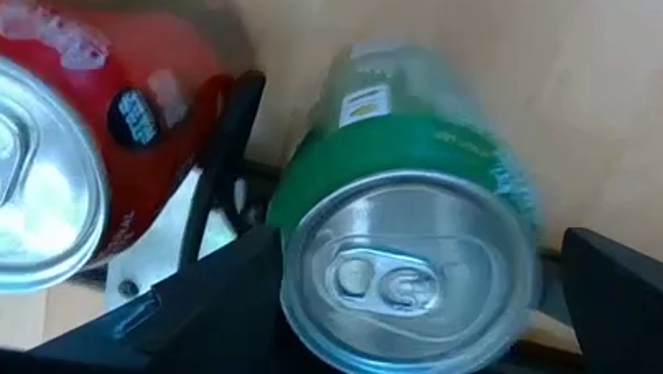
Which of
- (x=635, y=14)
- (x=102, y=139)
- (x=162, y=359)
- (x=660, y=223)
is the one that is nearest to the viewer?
(x=162, y=359)

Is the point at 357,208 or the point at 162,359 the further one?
the point at 357,208

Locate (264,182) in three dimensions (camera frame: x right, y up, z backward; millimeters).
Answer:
(-28, 2, -229)

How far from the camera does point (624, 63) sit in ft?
0.682

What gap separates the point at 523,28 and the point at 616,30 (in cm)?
3.7

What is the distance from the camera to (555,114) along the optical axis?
0.219 metres

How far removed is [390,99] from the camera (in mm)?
134

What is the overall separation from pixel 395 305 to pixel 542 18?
0.143 m

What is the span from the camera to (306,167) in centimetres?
12.3

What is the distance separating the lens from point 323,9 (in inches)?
8.13

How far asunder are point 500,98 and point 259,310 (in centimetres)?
16.0

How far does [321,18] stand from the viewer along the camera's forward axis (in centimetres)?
20.9

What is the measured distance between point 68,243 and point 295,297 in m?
0.049

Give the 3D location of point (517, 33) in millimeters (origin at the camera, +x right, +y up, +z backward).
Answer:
(74, 61, -205)

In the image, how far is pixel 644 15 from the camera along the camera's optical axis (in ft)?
0.652

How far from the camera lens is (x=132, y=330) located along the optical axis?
6.8 centimetres

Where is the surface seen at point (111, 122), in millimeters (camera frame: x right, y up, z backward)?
(-44, 13, -109)

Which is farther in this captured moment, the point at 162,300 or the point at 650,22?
the point at 650,22

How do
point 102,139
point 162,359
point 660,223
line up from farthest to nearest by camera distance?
point 660,223 → point 102,139 → point 162,359

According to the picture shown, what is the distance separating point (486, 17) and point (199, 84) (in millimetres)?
118

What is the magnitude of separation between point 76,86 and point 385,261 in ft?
0.231

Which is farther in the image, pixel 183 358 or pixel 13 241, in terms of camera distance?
pixel 13 241

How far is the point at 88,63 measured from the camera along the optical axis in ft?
0.354
